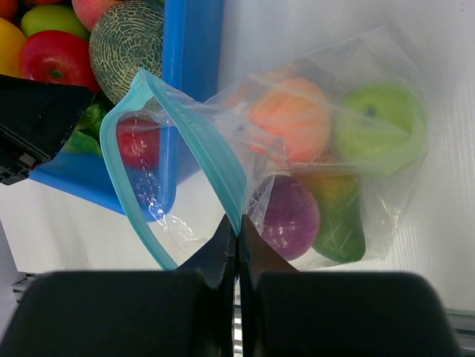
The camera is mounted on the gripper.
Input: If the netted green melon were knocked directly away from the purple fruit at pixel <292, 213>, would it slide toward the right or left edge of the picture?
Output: left
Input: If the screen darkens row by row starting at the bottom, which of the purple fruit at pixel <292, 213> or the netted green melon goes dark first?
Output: the purple fruit
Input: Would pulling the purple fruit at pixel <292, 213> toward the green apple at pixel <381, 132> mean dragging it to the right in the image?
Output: yes
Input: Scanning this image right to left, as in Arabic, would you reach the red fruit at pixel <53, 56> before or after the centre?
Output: after
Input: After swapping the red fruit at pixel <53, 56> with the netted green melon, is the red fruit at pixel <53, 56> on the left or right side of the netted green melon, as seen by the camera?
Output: right
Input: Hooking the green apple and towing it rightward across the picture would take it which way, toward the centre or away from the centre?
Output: away from the centre
